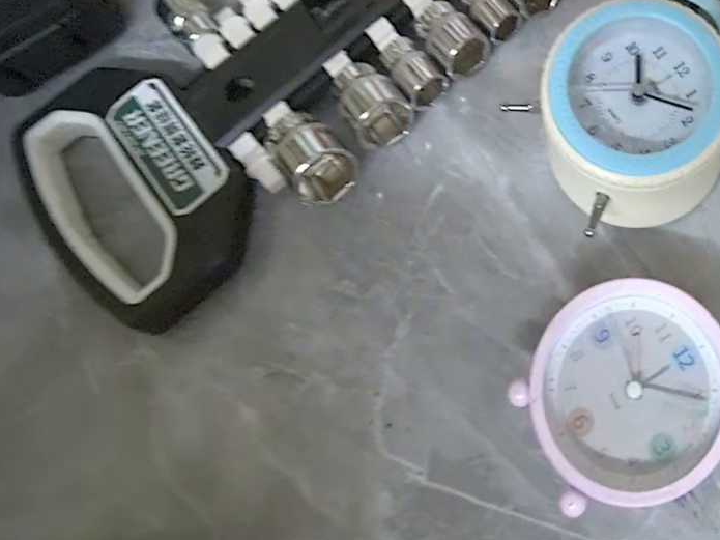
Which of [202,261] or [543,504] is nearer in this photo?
[543,504]

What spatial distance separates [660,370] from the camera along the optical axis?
26.4 centimetres

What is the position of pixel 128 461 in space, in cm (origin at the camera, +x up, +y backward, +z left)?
(-7.9, -36.7, 9.3)

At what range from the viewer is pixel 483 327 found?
320 mm

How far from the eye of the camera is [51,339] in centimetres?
39.8

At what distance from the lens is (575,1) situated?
0.340 m

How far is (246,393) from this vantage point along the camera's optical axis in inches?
13.97

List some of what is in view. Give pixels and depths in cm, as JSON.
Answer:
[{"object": "lilac alarm clock", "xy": [634, 392], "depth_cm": 26.2}, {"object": "socket rail", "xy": [305, 61], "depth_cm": 36.7}, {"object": "cream-and-blue clock", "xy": [634, 105], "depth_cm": 26.7}]

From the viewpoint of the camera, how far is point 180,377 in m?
0.369

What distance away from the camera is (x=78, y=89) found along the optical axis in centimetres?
41.1

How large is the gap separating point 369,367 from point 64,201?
166 mm

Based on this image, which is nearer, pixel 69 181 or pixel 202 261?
pixel 202 261

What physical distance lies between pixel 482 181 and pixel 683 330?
0.120 metres

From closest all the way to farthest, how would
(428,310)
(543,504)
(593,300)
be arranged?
(593,300) < (543,504) < (428,310)

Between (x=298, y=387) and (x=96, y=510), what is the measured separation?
0.099m

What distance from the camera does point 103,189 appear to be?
405 millimetres

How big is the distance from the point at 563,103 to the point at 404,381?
0.136 metres

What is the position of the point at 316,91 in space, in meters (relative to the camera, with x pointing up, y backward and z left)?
(0.081, -0.364, 0.016)
